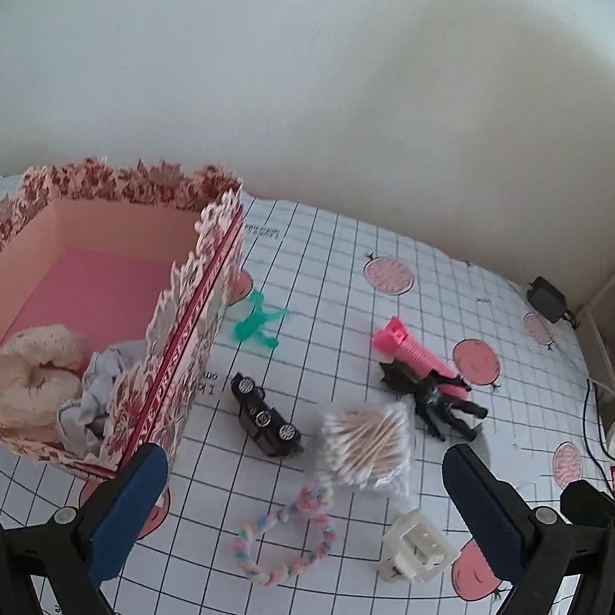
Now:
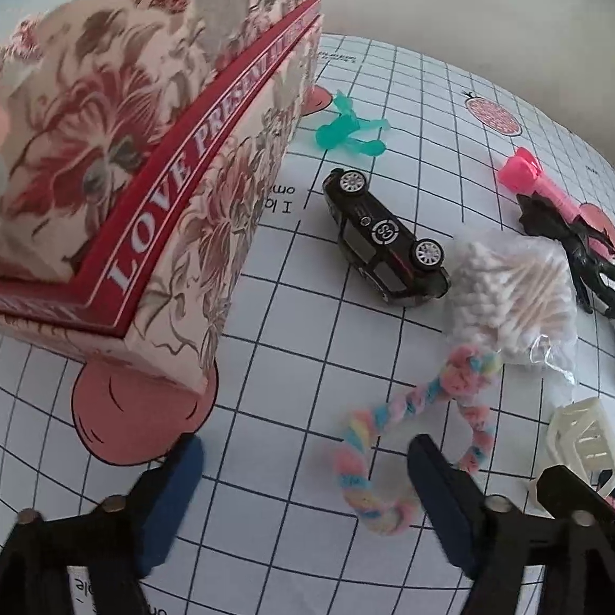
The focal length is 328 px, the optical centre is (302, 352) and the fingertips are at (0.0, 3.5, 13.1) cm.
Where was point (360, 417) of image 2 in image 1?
[249, 523]
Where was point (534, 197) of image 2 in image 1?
[393, 363]
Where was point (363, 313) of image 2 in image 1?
[255, 462]
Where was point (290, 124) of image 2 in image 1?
[214, 330]
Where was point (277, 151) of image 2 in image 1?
[205, 355]
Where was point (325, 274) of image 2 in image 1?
[232, 438]
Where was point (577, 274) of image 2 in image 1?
[428, 414]
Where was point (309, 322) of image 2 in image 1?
[222, 468]
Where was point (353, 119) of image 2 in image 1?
[261, 315]
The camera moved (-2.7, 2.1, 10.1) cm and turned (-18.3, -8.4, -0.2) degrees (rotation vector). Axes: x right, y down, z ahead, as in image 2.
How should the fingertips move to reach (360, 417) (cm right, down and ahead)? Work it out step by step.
In image 1: (249, 523)
Lens distortion: too large to triangulate
Depth by eye ≈ 12.7 cm
Right of the camera = (x - centre x) × depth / focal length = (360 - 302) × 12.7 / 328 = 2.2 cm
Down from the camera = (y - centre y) × depth / focal length = (417 - 352) × 12.7 / 328 = 2.5 cm
Offset = (right, down, depth) - fingertips = (2.2, 2.5, 12.7) - (0.0, 3.5, 13.1) = (2.2, -1.0, -0.4) cm
Between the fingers? maybe
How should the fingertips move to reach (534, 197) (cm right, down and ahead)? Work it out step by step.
In image 1: (393, 363)
Lens distortion: too large to triangulate
Depth by eye ≈ 14.1 cm
Right of the camera ≈ 13.7 cm
Down from the camera ≈ -9.1 cm
Offset = (right, down, depth) - fingertips = (13.7, -9.1, 14.1) - (0.0, 3.5, 13.1) = (13.7, -12.6, 1.0) cm
Between the fingers? no
